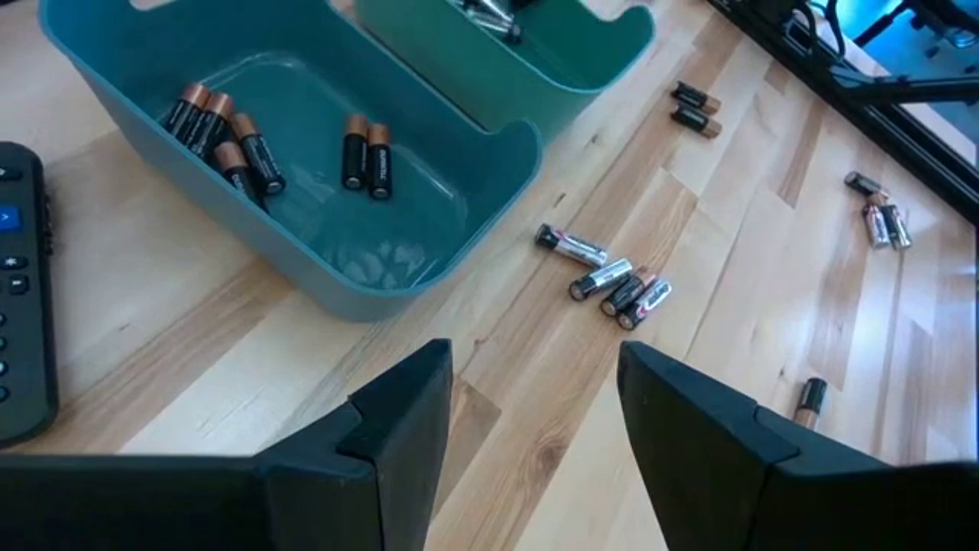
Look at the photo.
A mislabeled point sits on the blue button @ (8,211) although it was supposed to mark the silvery-grey battery @ (603,277). Is the mistake an offset to the right or left? -> Left.
To crop this photo so the silvery-grey battery @ (603,277) stays in but the blue button @ (8,211) is cut off, which side should I trim from, left or right? -> Left.
Which side edge of the image is the teal bin @ (277,52) not close to, right or left? -> Right.
Where should a robot be, left or right of the teal bin @ (277,52), to pull it away from the side edge of the picture it's nearest? -> Right.
